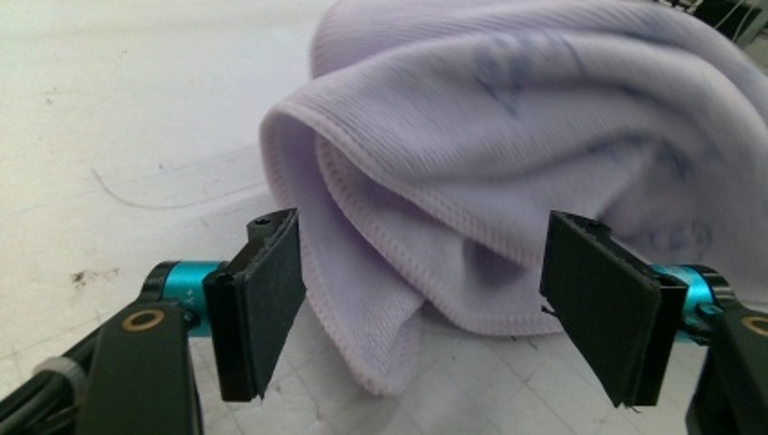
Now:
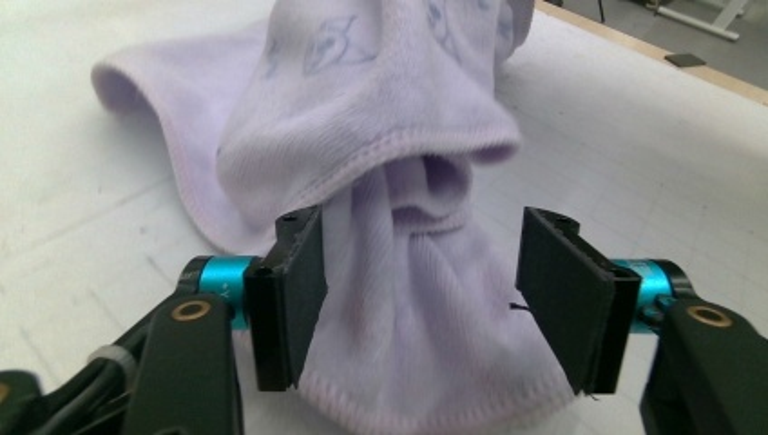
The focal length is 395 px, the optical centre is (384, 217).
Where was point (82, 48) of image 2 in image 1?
[252, 47]
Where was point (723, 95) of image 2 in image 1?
out of view
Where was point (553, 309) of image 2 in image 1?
on the gripper
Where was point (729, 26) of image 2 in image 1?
out of view
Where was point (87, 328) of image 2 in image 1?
hidden
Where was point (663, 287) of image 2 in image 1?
on the gripper
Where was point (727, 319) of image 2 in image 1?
on the gripper
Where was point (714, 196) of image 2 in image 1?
out of view
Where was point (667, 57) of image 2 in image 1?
out of view
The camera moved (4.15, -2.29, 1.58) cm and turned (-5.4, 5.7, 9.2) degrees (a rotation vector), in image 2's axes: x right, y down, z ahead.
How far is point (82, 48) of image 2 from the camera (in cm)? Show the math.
In image 1: (252, 47)
Lens distortion: small
Without the rotation = (252, 47) rotated by (5.4, -5.7, -9.2) degrees = (168, 21)
Disparity in x = 168 - 82 = 86 px
Pixels from centre = 168 - 384 = -216 px
Depth = (focal length · move right - pixels from centre · move ahead) / disparity = (395 · 4.15 - (-216) · 1.58) / 86 = (1639.25 - (-341.28)) / 86 = 1980.53 / 86 = 23.0 cm
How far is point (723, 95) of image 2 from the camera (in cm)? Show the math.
In image 1: out of view, so can't triangulate
Depth ≈ 32.5 cm
